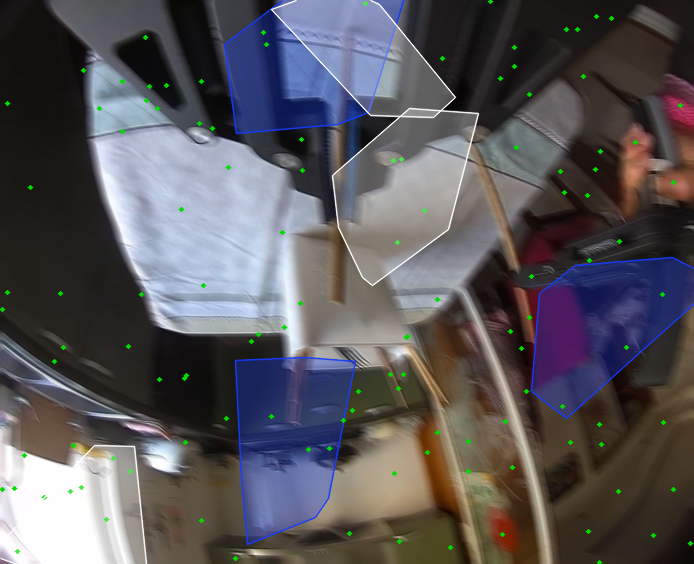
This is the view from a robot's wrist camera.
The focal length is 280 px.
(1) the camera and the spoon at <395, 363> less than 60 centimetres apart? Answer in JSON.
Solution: {"answer": true}
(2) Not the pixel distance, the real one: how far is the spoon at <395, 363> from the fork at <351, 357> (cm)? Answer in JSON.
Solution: {"answer_cm": 6.0}
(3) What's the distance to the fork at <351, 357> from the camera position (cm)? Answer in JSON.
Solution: {"answer_cm": 33.2}
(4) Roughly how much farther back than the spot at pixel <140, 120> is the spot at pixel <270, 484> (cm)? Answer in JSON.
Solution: {"answer_cm": 155.5}
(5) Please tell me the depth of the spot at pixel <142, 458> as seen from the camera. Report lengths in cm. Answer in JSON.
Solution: {"answer_cm": 105.2}
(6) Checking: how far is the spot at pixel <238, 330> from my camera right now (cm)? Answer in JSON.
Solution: {"answer_cm": 50.4}
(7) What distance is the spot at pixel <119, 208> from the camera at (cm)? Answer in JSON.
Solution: {"answer_cm": 24.1}
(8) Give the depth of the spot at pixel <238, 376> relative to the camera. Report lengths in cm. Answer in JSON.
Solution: {"answer_cm": 175.1}
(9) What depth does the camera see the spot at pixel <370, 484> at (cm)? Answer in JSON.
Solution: {"answer_cm": 175.4}
